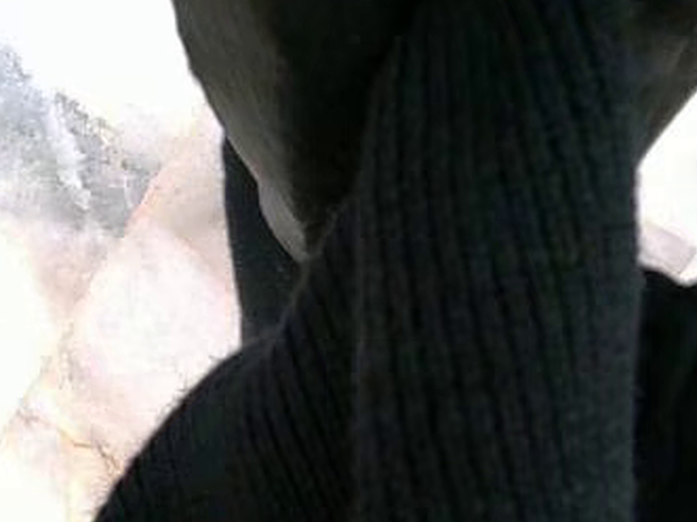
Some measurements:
Relative to the camera, the surface at (x=41, y=49) sits at a depth of 77 cm.
In camera coordinates, the surface at (x=133, y=133) has a depth of 78 cm.
The Euclidean distance from the surface at (x=66, y=386) to the surface at (x=45, y=346) measures 4 cm.
Along the camera's viewing axis, the surface at (x=91, y=360) is 80 cm out.
From where the picture was taken, the surface at (x=660, y=211) is about 78 cm away.
The surface at (x=45, y=346) is at a depth of 79 cm.
From the viewpoint of this photo, the surface at (x=72, y=346) is 79 cm away.
